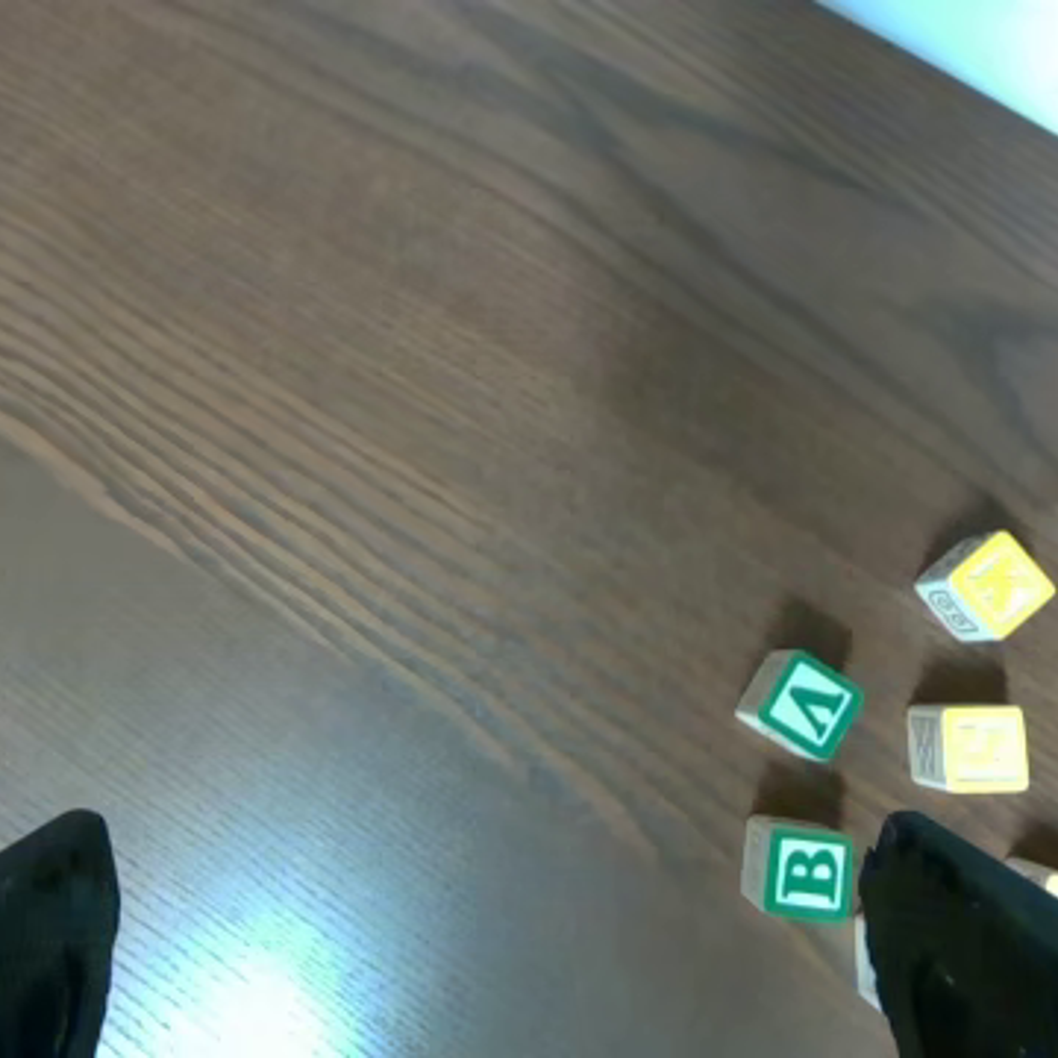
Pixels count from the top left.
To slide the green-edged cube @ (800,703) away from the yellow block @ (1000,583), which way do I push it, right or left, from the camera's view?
Left
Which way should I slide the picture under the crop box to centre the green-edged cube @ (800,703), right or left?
Left
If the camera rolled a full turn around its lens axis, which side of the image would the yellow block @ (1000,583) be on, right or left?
Right
